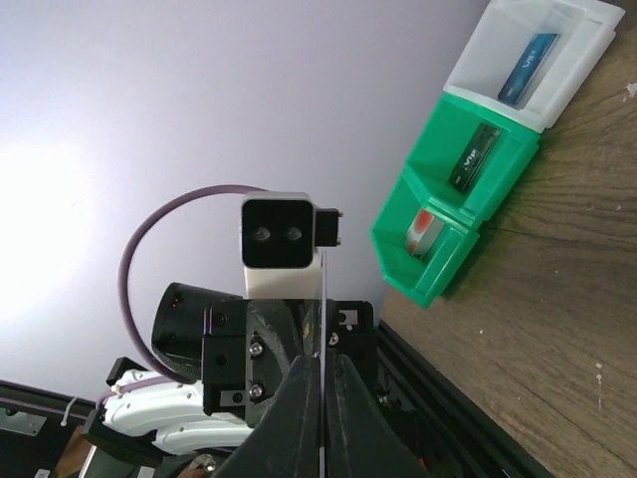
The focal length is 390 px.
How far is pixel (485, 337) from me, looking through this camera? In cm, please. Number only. 41.7
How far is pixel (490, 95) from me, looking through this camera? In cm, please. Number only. 54.5
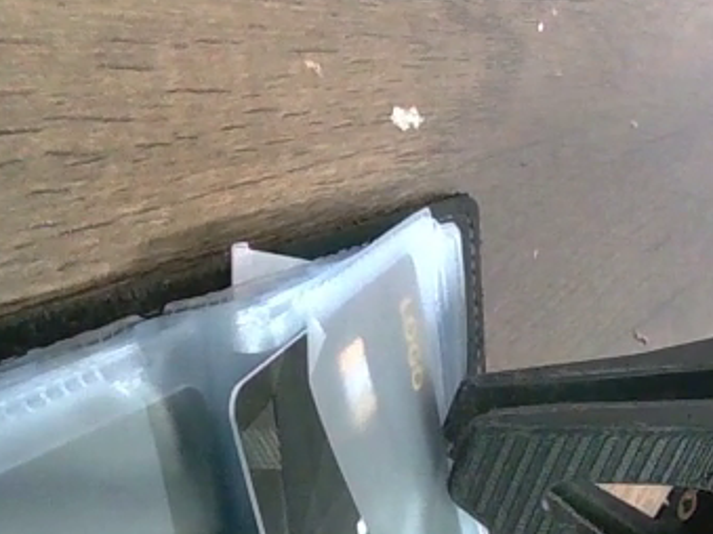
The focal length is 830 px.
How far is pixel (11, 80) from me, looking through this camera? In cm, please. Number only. 8.3
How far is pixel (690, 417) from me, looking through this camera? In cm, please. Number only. 12.1
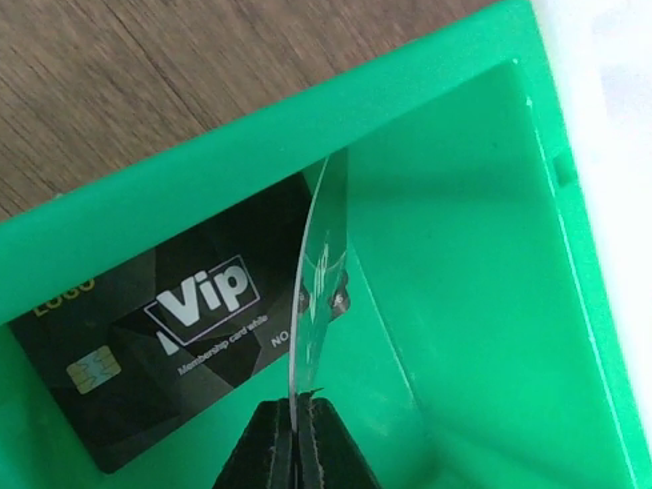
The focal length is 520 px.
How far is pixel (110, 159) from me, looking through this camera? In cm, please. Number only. 13.4
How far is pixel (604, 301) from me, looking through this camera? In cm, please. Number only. 11.5
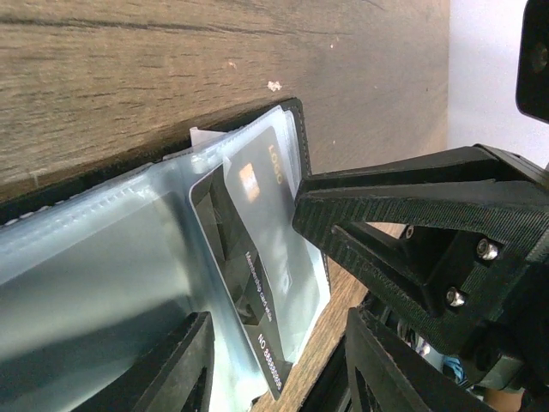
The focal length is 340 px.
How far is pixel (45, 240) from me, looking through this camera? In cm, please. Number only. 6.5
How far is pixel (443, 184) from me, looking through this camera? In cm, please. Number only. 11.5
